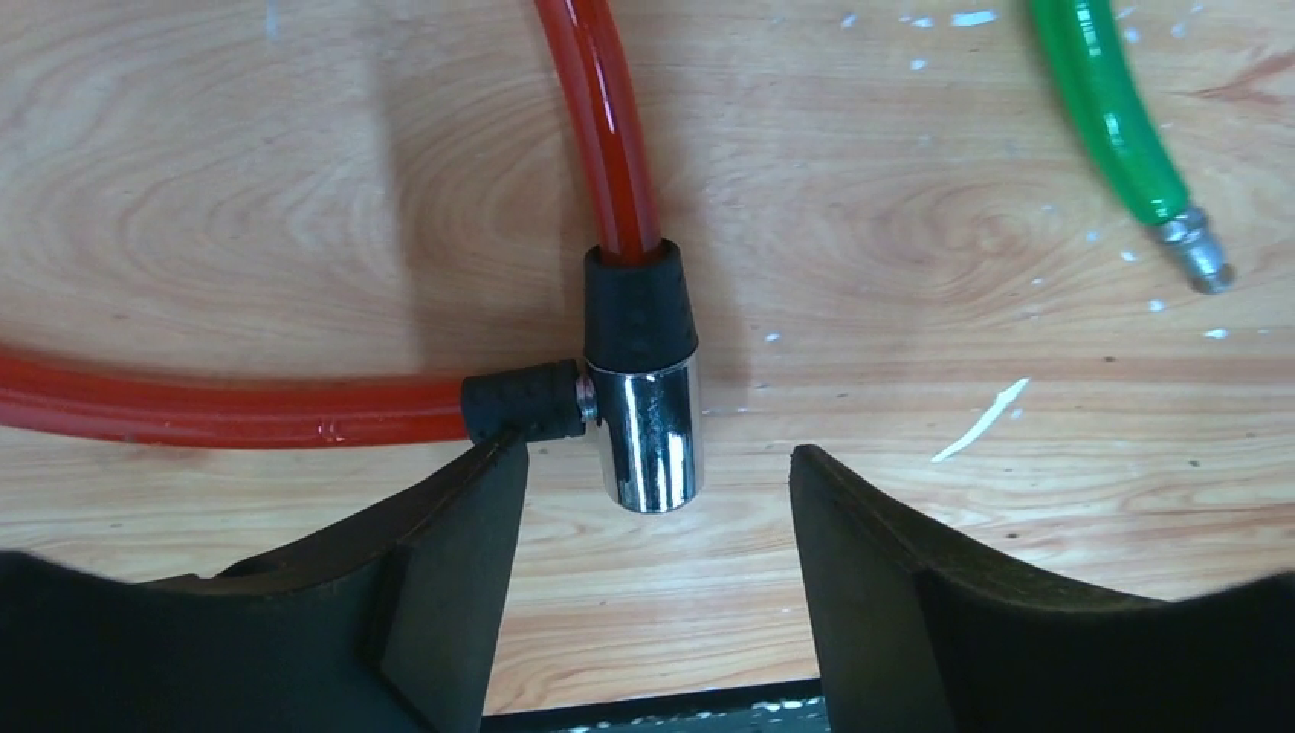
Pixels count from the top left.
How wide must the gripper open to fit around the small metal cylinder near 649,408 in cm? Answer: roughly 2.3 cm
